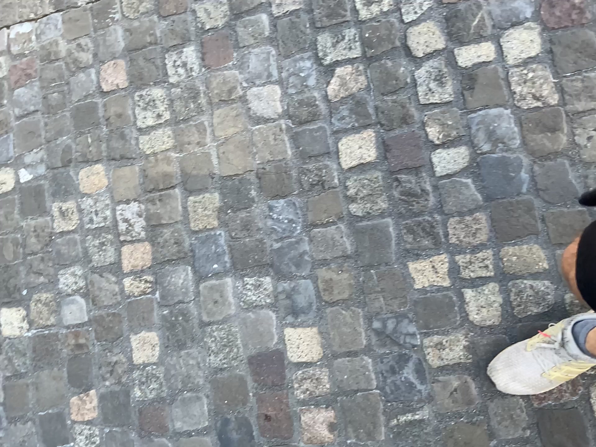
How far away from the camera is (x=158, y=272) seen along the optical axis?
1.31m

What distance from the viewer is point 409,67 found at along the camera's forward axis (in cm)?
122

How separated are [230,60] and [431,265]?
76cm

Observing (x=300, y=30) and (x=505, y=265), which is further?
(x=300, y=30)

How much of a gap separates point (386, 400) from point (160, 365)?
58 cm

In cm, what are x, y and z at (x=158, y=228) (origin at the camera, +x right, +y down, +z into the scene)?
(-37, 2, 134)

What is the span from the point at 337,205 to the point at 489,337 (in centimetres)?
46

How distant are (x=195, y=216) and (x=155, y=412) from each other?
512 mm

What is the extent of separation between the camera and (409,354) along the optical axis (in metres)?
1.13

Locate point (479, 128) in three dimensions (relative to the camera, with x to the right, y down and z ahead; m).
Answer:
(0.43, -0.22, 1.16)

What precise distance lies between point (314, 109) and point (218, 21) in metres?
0.39

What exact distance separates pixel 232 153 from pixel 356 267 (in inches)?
17.4

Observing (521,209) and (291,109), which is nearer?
(521,209)

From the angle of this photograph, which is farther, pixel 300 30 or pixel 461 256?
pixel 300 30

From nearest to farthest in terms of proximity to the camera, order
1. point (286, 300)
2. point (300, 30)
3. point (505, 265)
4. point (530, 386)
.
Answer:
point (530, 386) < point (505, 265) < point (286, 300) < point (300, 30)

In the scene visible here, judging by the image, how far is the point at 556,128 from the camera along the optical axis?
1120 millimetres

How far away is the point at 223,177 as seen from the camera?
1.30 m

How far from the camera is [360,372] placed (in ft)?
3.78

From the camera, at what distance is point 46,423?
133cm

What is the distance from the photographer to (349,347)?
1.17 meters

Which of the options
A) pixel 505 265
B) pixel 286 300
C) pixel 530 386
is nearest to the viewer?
pixel 530 386

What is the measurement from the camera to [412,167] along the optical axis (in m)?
1.19

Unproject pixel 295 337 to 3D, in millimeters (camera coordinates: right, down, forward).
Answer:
(-3, 279, 1201)
